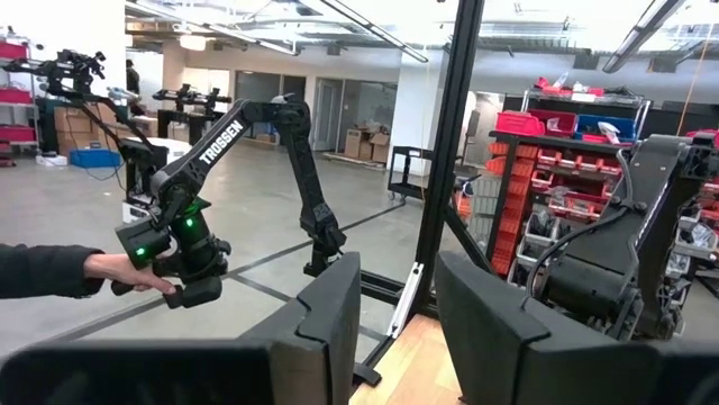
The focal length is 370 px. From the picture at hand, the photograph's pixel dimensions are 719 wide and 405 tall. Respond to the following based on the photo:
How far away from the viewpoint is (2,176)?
420.4 cm

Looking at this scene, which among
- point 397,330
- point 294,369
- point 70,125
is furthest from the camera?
point 70,125

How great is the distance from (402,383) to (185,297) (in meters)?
0.357

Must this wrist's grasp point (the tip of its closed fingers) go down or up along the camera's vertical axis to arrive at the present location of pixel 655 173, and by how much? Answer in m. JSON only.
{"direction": "up", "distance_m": 0.051}

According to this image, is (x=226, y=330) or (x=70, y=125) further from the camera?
(x=70, y=125)

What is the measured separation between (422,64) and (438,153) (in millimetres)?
5294

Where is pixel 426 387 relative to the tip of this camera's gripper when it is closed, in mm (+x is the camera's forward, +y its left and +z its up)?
(428, -87, -254)

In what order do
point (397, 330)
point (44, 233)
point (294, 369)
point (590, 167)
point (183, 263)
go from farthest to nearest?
point (44, 233)
point (590, 167)
point (397, 330)
point (183, 263)
point (294, 369)

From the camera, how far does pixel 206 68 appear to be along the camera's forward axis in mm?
5665

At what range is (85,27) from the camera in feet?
15.016

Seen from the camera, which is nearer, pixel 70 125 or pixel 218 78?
pixel 70 125

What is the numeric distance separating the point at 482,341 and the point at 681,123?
465.1 centimetres

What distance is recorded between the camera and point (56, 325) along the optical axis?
184.5cm

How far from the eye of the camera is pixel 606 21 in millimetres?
4011

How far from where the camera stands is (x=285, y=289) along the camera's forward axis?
253.7cm

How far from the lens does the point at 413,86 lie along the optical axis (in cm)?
557.2

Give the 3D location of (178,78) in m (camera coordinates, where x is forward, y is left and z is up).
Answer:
(5.565, 2.824, 1.942)

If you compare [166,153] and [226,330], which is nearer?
[226,330]

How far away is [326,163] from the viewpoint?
20.120ft

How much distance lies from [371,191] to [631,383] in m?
5.353

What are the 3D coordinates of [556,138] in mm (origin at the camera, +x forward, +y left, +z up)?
(2059, -1117, 371)

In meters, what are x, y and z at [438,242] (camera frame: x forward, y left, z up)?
(0.711, -0.152, -0.075)

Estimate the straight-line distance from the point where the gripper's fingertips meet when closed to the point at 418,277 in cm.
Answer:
62.1

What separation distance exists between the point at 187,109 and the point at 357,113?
294.4cm

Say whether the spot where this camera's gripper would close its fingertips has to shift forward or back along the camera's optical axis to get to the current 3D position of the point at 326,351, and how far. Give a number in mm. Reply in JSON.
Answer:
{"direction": "back", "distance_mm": 50}

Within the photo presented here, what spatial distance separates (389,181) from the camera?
5.448m

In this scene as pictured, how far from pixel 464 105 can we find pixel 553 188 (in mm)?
1803
